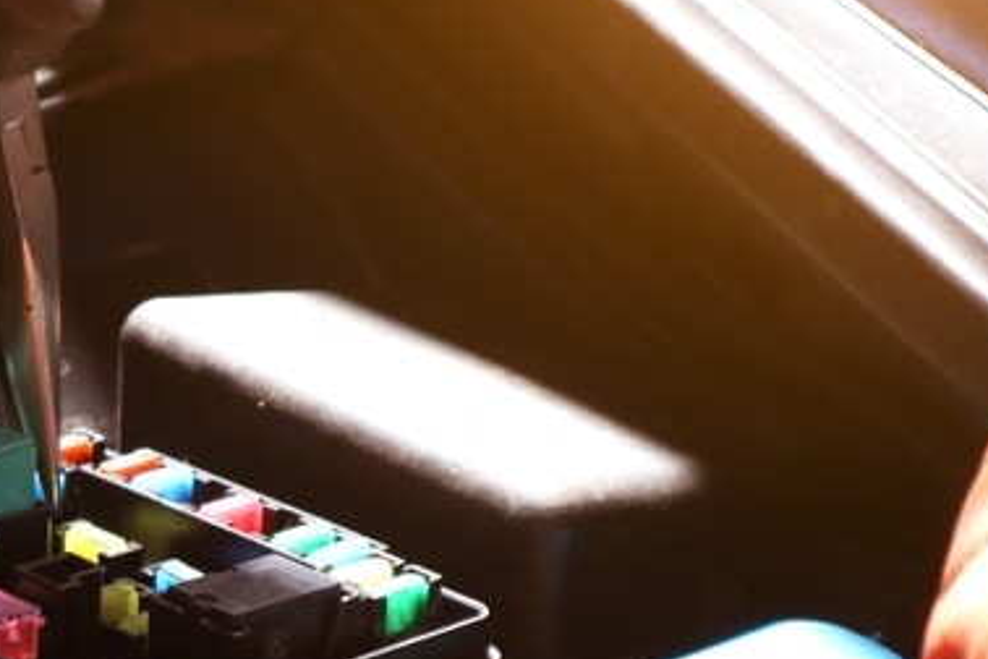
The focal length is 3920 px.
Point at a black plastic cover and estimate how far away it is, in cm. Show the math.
Position in the image: (432, 464)
Opposite edges: (129, 317), (693, 584)
Size in pixels = sqrt((693 - 129)^2 + (584 - 317)^2) = 624 px
Actual size: about 11.5 cm
Depth = focal length * actual size / size in pixels = 3920 * 11.5 / 624 = 72.2 cm
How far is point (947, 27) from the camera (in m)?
0.80
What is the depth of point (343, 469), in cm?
72.9
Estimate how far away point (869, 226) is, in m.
0.72
